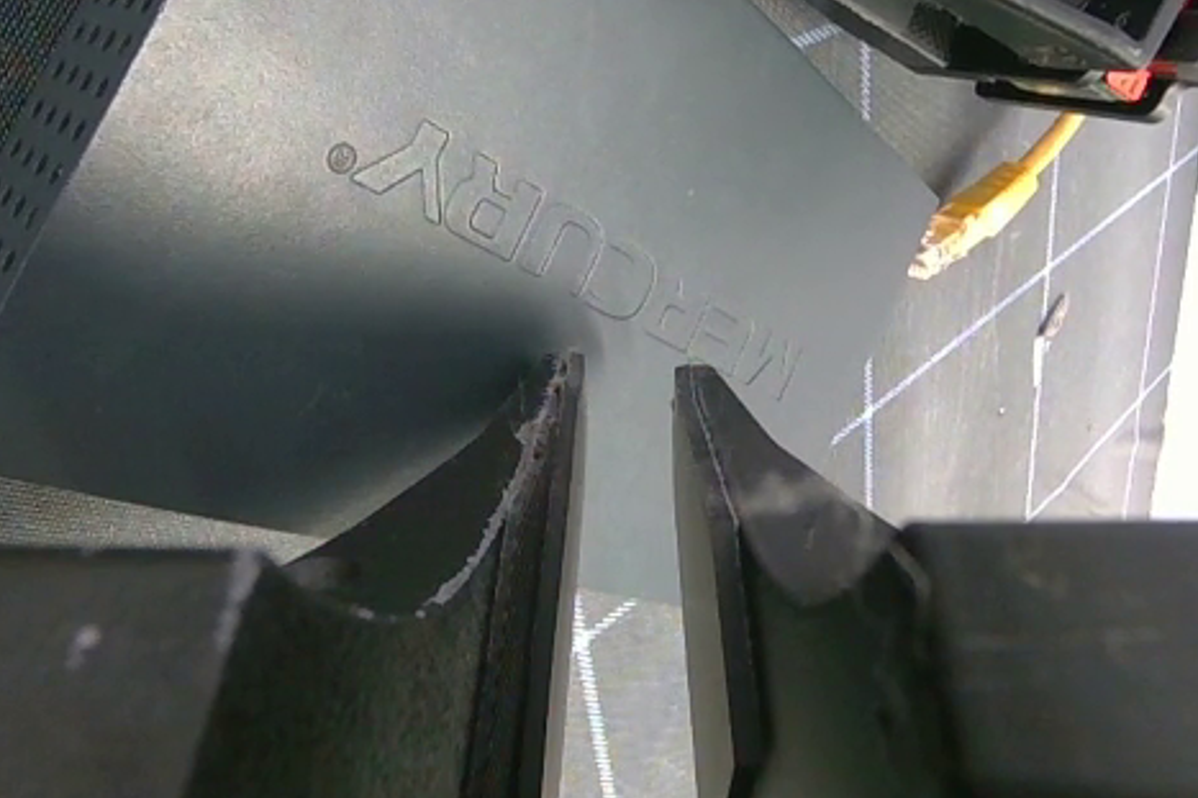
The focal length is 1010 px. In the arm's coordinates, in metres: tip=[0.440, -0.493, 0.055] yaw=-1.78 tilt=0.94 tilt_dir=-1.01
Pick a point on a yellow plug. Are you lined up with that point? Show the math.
Yellow plug: at (978, 214)
Spot straight below the gripper: (590, 369)
Offset right in the image ≈ 0.150 m
Offset up in the image ≈ -0.003 m
Image right, in the arm's axes = (cos(yaw), sin(yaw)) = (cos(-1.78), sin(-1.78)) = (-0.208, -0.978)
Image up, in the arm's axes = (-sin(yaw), cos(yaw)) = (0.978, -0.208)
Move = offset right × image right + offset up × image up = 0.150 × (-0.208, -0.978) + (-0.003) × (0.978, -0.208) = (-0.034, -0.146) m
Goal = tip + move = (0.440, -0.493) + (-0.034, -0.146) = (0.406, -0.639) m
Length of the move = √((-0.034)² + (-0.146)²) = 0.150 m
Lined up (within 0.02 m)? 0.150 ≥ 0.02, so no
